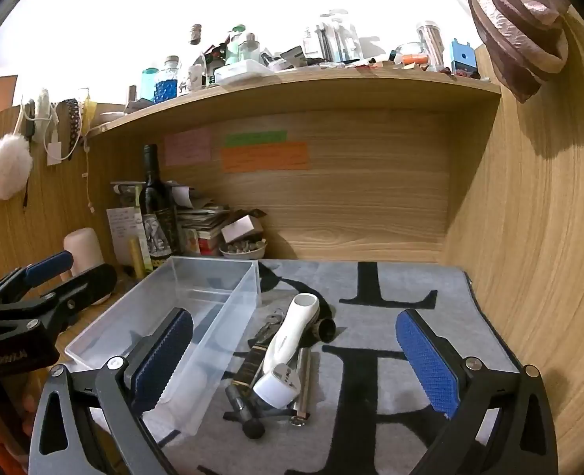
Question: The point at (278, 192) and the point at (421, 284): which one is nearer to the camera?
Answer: The nearer one is the point at (421, 284).

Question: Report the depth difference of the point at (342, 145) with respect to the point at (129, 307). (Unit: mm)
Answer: Estimated 209 mm.

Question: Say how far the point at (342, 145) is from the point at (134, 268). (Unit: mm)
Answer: Straight line: 575 mm.

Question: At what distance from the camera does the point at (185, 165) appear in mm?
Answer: It's about 569 mm away.

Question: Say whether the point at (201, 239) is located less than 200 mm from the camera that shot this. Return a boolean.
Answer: False

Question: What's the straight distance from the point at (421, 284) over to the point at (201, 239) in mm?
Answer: Roughly 448 mm.

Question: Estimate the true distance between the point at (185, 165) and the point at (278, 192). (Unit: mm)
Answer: Around 260 mm.

